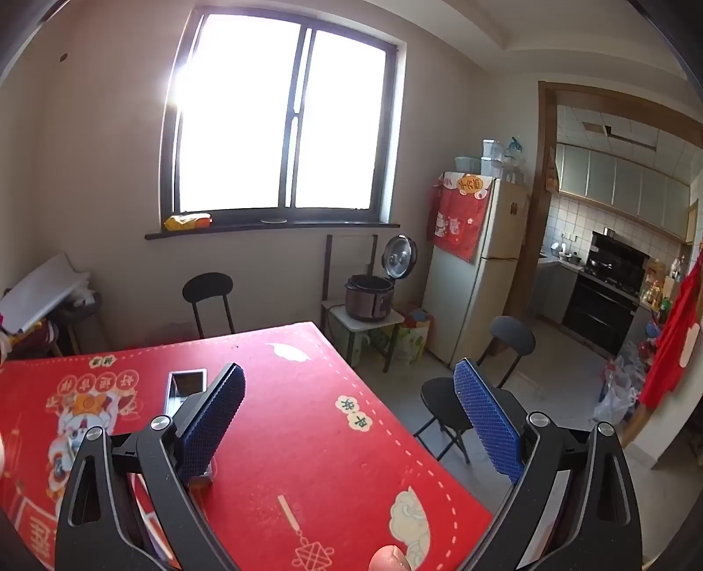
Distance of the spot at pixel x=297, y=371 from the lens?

2.2ft.

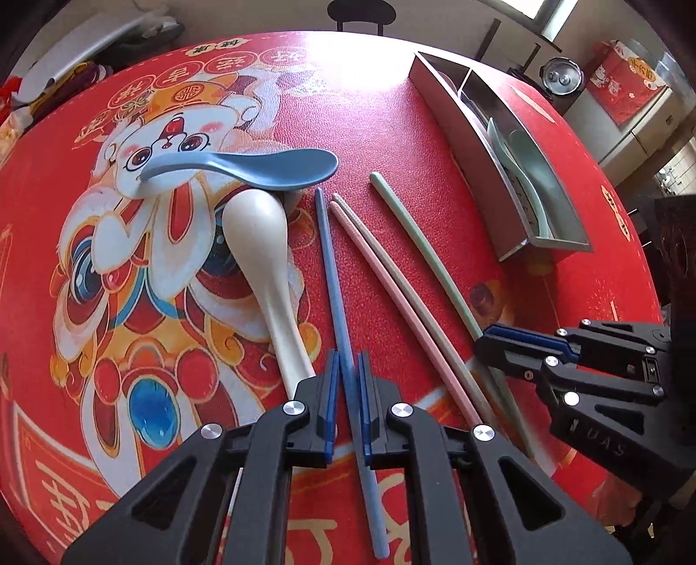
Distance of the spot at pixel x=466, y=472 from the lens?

0.2ft.

